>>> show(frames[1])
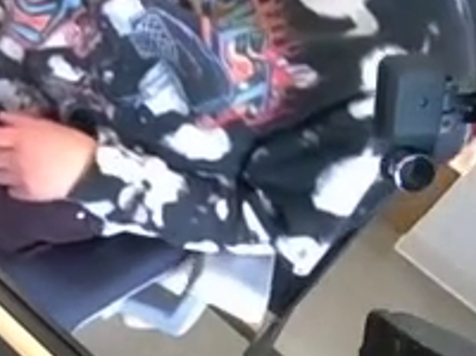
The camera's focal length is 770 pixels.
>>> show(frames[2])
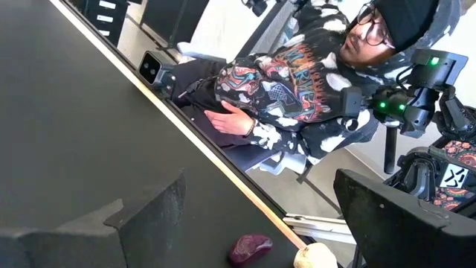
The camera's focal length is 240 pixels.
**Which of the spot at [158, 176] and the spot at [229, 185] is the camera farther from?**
The spot at [229, 185]

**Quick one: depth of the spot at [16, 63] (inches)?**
~11.5 in

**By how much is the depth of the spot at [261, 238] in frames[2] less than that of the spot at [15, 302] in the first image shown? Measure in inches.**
3.6 in

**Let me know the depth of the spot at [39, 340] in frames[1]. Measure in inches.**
~13.6 in

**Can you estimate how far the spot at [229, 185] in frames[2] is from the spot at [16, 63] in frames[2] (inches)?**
~12.1 in

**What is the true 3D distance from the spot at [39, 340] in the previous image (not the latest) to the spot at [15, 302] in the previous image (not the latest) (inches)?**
~0.9 in

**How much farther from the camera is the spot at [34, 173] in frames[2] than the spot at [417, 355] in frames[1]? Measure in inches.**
4.3 in

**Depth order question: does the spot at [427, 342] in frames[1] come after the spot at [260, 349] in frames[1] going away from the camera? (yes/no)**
No

